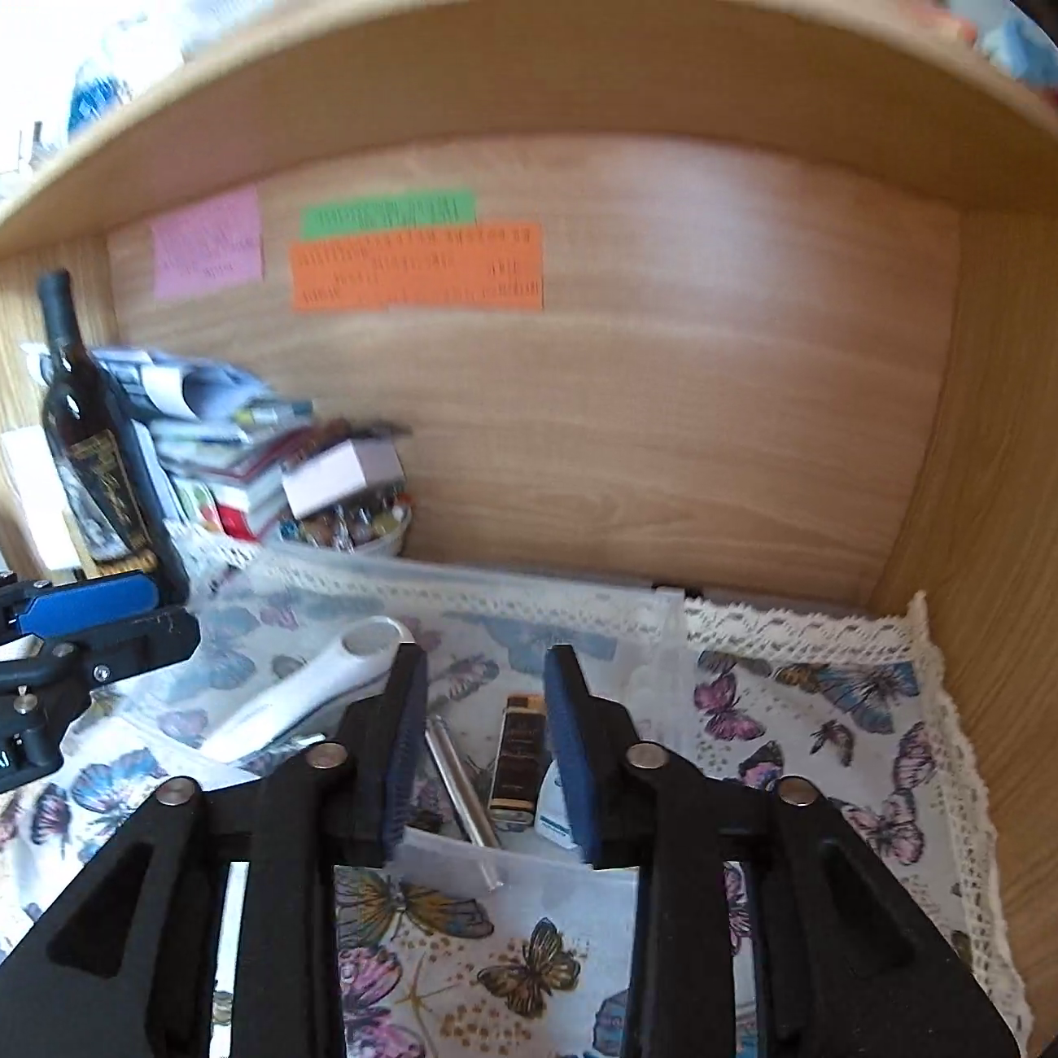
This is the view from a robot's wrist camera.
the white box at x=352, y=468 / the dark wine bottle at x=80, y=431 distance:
20.6cm
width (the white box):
3.8cm
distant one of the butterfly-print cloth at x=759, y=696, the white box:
the white box
